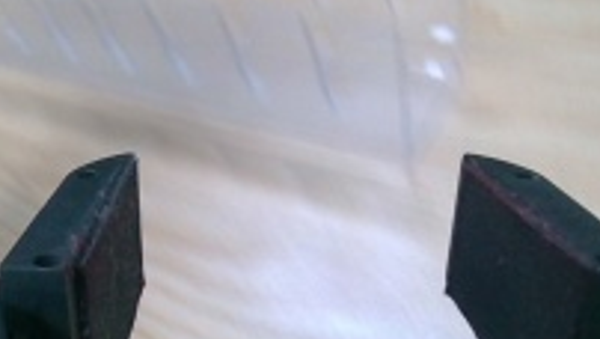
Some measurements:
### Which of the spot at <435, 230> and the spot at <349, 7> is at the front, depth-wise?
The spot at <435, 230>

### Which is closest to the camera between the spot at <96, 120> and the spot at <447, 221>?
The spot at <447, 221>

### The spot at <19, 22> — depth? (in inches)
12.9 inches

